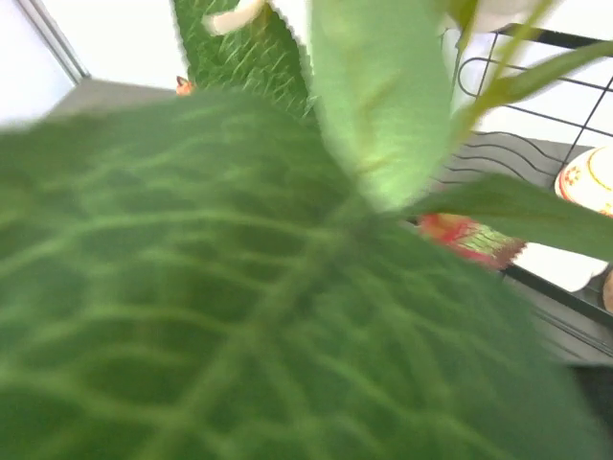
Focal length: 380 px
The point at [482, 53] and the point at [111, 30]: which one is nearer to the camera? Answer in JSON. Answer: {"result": "point at [482, 53]"}
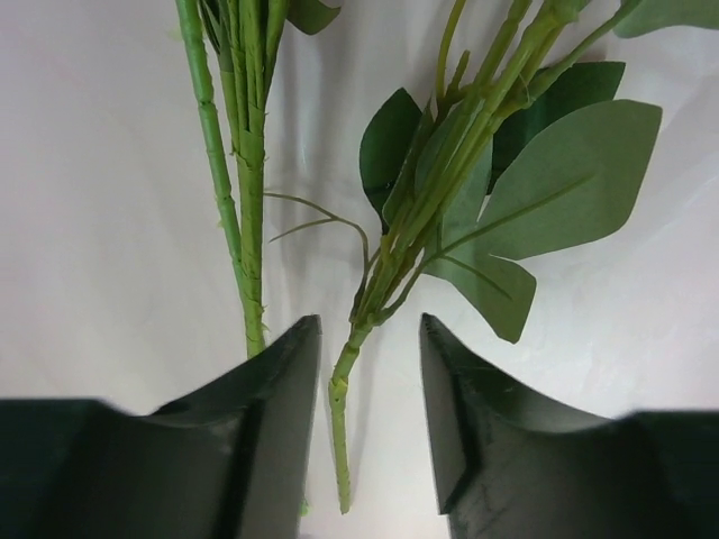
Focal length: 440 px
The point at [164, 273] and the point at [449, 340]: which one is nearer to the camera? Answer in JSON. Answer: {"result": "point at [449, 340]"}
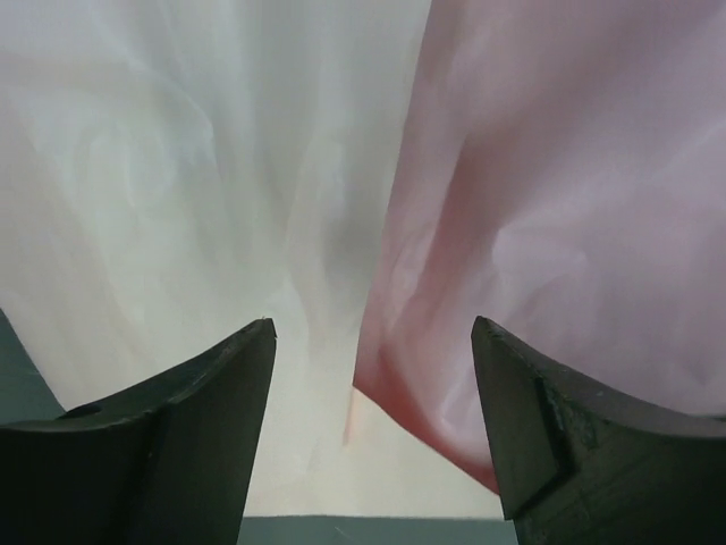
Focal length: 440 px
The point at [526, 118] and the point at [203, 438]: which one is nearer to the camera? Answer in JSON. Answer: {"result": "point at [203, 438]"}
